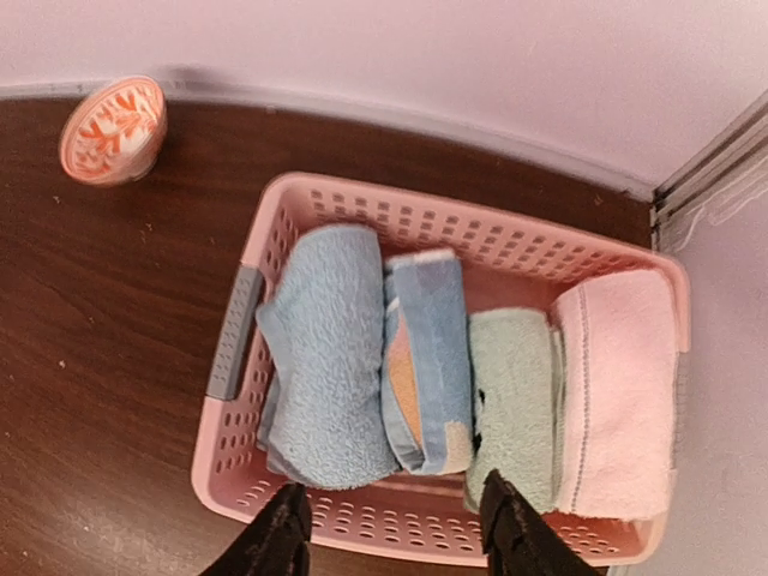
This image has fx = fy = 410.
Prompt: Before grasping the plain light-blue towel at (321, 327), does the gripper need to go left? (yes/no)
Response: Yes.

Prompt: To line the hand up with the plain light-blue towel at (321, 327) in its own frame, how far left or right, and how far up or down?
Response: Left by 4.2 cm, then down by 2.9 cm.

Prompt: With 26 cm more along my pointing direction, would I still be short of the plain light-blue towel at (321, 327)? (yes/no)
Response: No.

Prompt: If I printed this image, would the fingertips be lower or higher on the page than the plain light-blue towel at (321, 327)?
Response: Lower.

